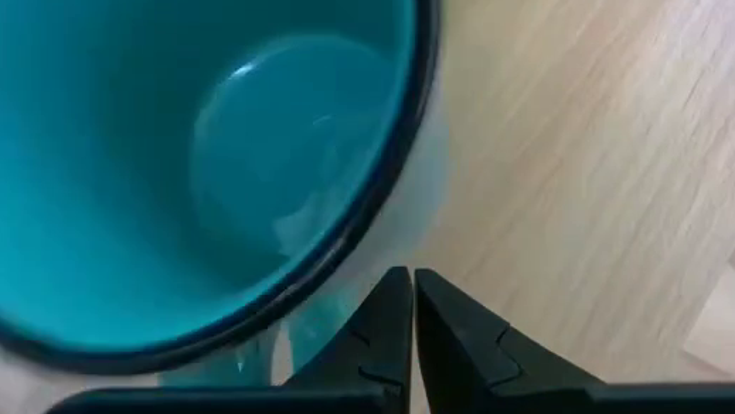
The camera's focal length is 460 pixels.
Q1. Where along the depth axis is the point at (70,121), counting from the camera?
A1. 122 mm, roughly.

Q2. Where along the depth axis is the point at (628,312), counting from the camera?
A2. 140 mm, roughly.

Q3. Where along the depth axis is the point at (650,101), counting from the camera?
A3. 146 mm, roughly.

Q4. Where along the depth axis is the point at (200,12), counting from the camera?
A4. 137 mm, roughly.

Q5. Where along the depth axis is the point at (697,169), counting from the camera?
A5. 140 mm, roughly.

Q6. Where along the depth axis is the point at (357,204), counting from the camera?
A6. 71 mm, roughly.

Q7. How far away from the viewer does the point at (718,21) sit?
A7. Looks like 143 mm.

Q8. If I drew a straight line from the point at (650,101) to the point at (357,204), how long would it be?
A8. ~124 mm

